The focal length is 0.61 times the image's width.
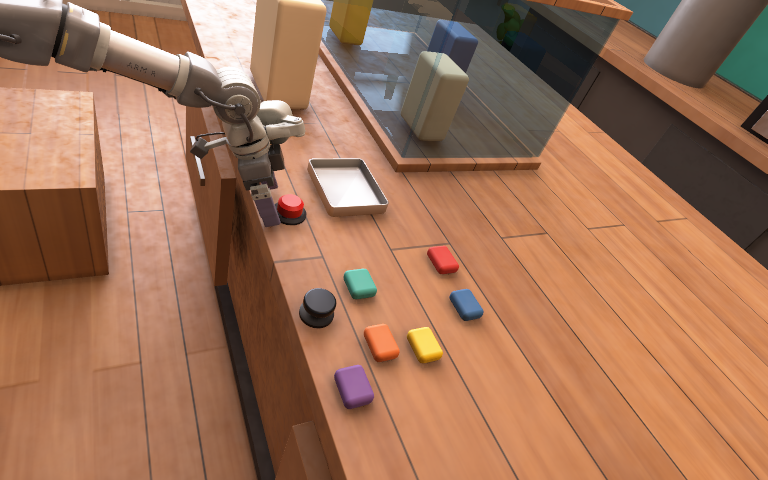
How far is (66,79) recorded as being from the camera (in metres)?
2.606

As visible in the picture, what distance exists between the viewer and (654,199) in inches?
55.48

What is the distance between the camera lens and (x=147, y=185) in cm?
219.1

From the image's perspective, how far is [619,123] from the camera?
2.431 m

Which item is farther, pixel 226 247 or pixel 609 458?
pixel 226 247

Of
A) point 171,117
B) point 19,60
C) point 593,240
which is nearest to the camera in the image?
point 19,60

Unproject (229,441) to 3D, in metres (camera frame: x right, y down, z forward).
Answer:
(-0.481, 0.628, 1.482)

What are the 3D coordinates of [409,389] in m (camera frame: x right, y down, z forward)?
(0.038, 0.223, 0.710)

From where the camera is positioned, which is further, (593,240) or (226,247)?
(226,247)

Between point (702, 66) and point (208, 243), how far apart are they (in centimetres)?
232.9

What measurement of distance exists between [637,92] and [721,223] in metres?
0.743

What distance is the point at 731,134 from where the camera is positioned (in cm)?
194.3

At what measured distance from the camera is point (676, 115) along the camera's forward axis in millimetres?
2178

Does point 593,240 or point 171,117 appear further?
point 171,117

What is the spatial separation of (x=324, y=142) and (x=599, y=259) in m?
0.698

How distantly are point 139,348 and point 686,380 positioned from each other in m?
1.579

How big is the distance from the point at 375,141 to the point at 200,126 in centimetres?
65.5

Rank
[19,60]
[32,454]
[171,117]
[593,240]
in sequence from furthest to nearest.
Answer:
[171,117] > [32,454] > [593,240] > [19,60]

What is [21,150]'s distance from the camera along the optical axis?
1548 mm

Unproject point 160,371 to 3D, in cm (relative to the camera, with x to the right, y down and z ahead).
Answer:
(-74.3, 43.7, 158.1)

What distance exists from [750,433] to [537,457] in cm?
45.0

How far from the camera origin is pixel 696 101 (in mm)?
2140

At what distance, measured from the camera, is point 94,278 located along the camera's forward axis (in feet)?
5.790
